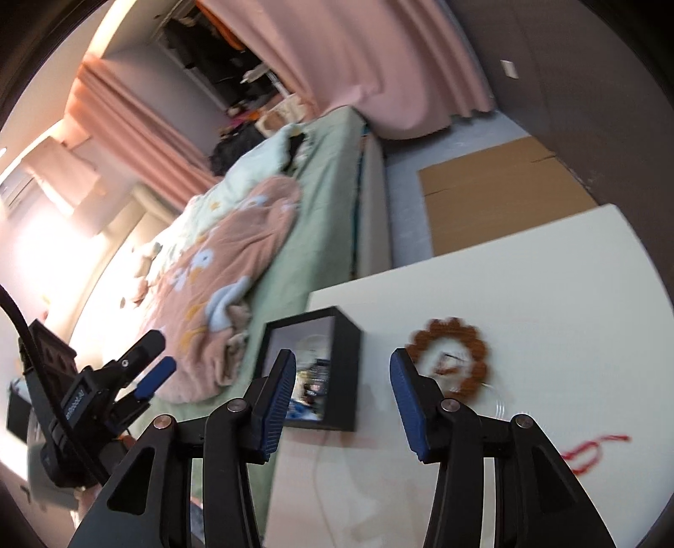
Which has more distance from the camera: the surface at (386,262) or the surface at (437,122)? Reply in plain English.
That's the surface at (437,122).
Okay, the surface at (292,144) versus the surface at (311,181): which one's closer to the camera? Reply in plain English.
The closer one is the surface at (311,181).
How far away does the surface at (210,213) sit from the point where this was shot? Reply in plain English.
Approximately 85.8 cm.
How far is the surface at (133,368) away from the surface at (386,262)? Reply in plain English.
That's roughly 70.4 cm.
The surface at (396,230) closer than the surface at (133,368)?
Nope
